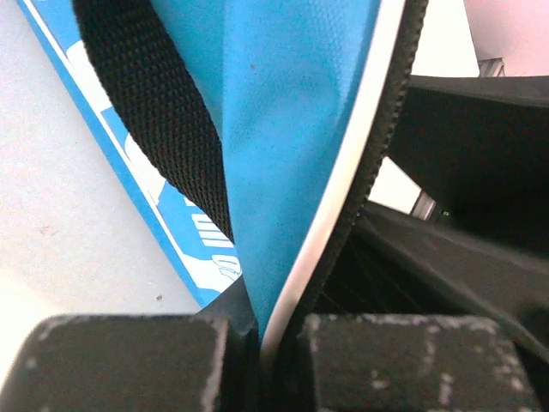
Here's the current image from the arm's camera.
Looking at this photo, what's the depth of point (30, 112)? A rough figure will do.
Roughly 7 inches

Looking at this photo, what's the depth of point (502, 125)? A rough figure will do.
Roughly 4 inches

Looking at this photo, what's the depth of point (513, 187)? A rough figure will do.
Roughly 5 inches

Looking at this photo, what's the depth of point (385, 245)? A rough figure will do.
Roughly 3 inches

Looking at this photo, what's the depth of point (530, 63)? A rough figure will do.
Roughly 22 inches

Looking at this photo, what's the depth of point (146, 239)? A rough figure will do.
Roughly 9 inches

